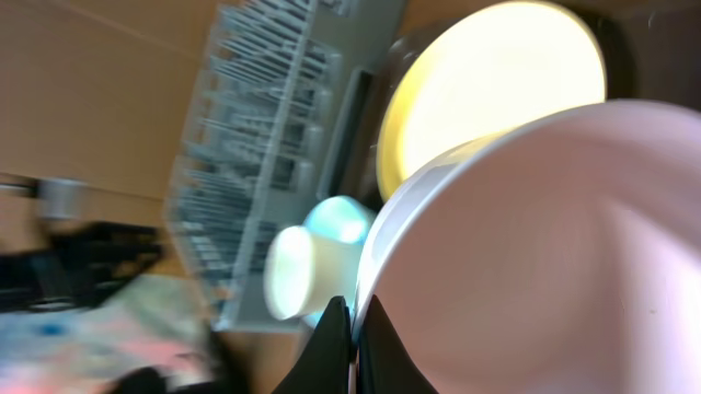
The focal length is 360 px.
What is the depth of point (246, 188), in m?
0.637
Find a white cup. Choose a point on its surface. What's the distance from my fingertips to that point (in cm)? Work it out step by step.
Where the fingertips would meet: pixel (346, 325), depth ≈ 9.5 cm
White cup: pixel (312, 262), depth ≈ 27.7 cm
Forward = object depth − fingertip depth = 27.7 − 9.5 = 18.2 cm
Right of the fingertips ≈ -2.7 cm
Down from the fingertips ≈ 1.7 cm
Distance = √(forward² + right² + down²) = √(18.2² + (-2.7)² + 1.7²) = 18.5 cm
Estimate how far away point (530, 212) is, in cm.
12.0
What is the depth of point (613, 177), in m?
0.112
